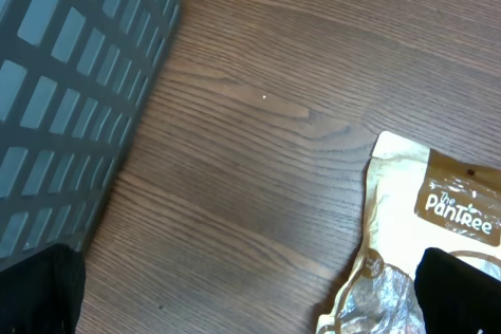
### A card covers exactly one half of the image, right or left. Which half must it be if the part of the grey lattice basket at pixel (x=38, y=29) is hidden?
left

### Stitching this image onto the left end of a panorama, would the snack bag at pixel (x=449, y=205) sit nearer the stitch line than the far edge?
yes

